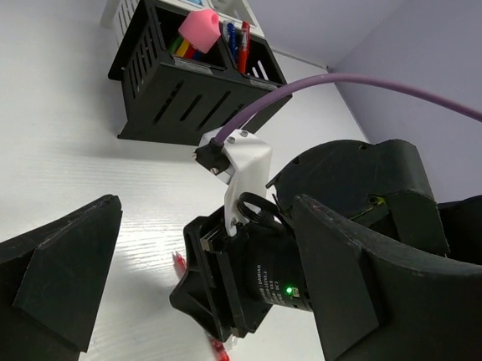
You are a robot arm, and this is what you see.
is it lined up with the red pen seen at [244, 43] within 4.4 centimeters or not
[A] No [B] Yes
[A]
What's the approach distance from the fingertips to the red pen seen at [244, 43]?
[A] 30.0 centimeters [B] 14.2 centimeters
[A]
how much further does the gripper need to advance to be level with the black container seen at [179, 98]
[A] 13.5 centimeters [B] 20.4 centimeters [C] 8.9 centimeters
[B]
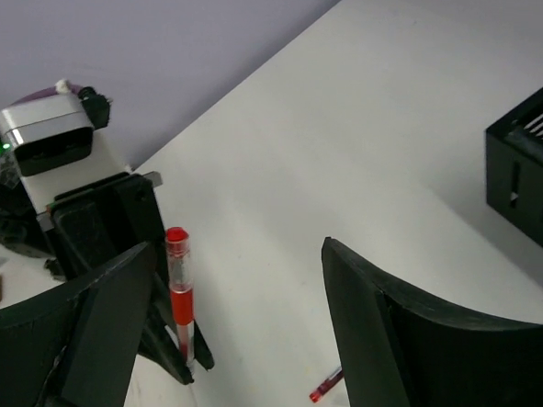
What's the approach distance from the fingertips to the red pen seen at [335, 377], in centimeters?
1.7 centimeters.
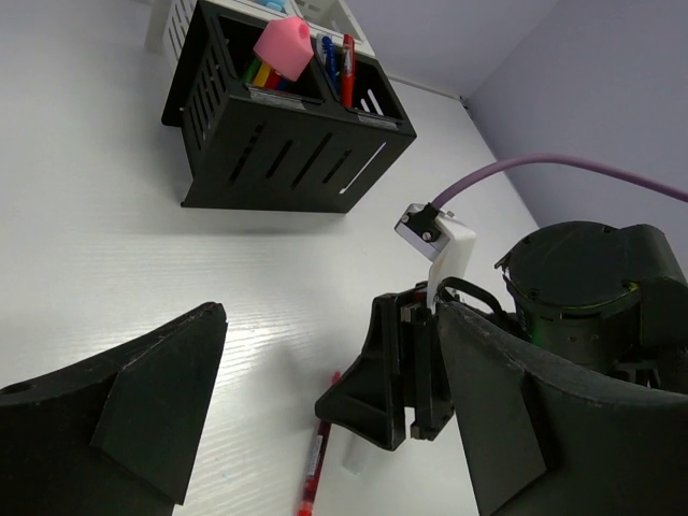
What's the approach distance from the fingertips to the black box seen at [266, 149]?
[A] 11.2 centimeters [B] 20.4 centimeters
[B]
